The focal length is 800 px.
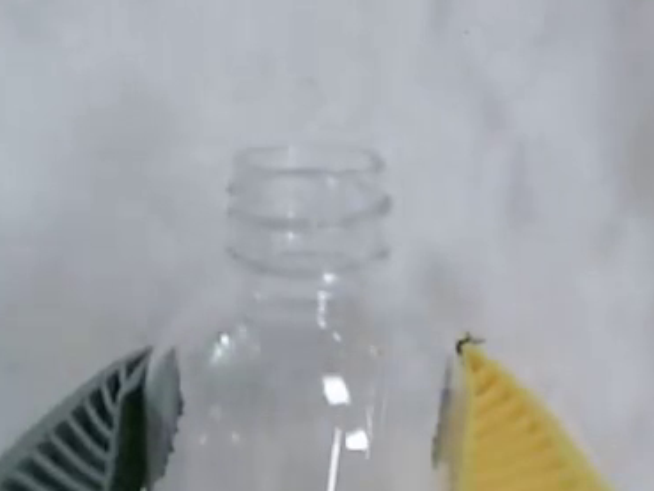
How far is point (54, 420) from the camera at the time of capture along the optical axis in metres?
0.117

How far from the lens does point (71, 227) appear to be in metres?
0.140

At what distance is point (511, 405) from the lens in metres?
0.127

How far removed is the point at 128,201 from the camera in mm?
139

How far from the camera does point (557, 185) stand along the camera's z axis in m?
0.136

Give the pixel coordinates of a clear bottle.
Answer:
(309, 201)

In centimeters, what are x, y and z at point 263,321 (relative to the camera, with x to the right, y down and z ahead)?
(-1.1, 1.3, 13.7)

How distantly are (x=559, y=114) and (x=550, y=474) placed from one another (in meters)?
0.058

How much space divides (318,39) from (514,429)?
2.75 inches

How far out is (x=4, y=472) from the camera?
0.345 ft

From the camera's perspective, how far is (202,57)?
0.136 meters

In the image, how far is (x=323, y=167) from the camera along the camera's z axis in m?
0.138

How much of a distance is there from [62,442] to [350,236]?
5.9cm

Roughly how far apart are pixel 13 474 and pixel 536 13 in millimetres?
106

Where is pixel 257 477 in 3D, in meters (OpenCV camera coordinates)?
(-0.011, 0.039, 0.132)
